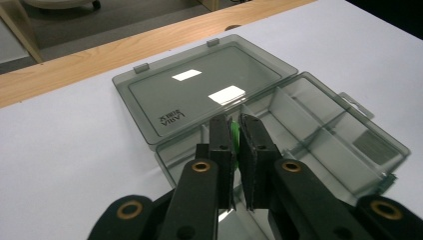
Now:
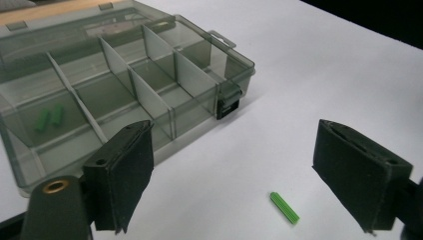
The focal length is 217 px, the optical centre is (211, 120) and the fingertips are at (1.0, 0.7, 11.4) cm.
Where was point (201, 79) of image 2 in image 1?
[355, 165]
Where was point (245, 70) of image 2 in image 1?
[396, 154]
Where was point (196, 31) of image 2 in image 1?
[326, 93]
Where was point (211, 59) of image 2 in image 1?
[340, 124]
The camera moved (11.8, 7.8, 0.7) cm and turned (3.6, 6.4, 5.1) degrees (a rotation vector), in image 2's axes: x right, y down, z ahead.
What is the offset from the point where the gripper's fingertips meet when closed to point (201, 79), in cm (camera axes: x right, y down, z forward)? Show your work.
In image 1: (355, 165)
Lens distortion: small
Without the rotation = (355, 165) rotated by (-3.6, -6.4, -5.1) degrees = (328, 165)
Shift in x = 328 − 201 = 127 px
Pixels from centre = 328 − 211 = 117 px
Depth = (focal length × move right − pixels from centre × move ahead) ÷ shift = (217 × 11.8 − 117 × 0.7) ÷ 127 = (2560.6 − 81.9) ÷ 127 = 2478.7 ÷ 127 = 19.5 cm
Right of the camera = (x − centre x) × depth ÷ focal length = (201 − 211) × 19.5 ÷ 217 = -0.9 cm
Down from the camera = (y − centre y) × depth ÷ focal length = (79 − 120) × 19.5 ÷ 217 = -3.7 cm
Offset = (right, down, depth) − fingertips = (-0.9, -3.7, 19.5) − (1.0, 0.7, 11.4) = (-1.9, -4.4, 8.1) cm
Is that point where the fingertips would close? no
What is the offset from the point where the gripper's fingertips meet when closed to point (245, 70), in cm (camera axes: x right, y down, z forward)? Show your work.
In image 1: (396, 154)
Lens distortion: small
Without the rotation = (396, 154) rotated by (-3.6, -6.4, -5.1) degrees = (362, 150)
Shift in x = 362 − 245 = 117 px
Pixels from centre = 362 − 211 = 151 px
Depth = (focal length × move right − pixels from centre × move ahead) ÷ shift = (217 × 11.8 − 151 × 0.7) ÷ 117 = (2560.6 − 105.7) ÷ 117 = 2454.9 ÷ 117 = 21.0 cm
Right of the camera = (x − centre x) × depth ÷ focal length = (245 − 211) × 21.0 ÷ 217 = 3.3 cm
Down from the camera = (y − centre y) × depth ÷ focal length = (70 − 120) × 21.0 ÷ 217 = -4.8 cm
Offset = (right, down, depth) − fingertips = (3.3, -4.8, 21.0) − (1.0, 0.7, 11.4) = (2.3, -5.5, 9.6) cm
Is that point where the fingertips would close? no
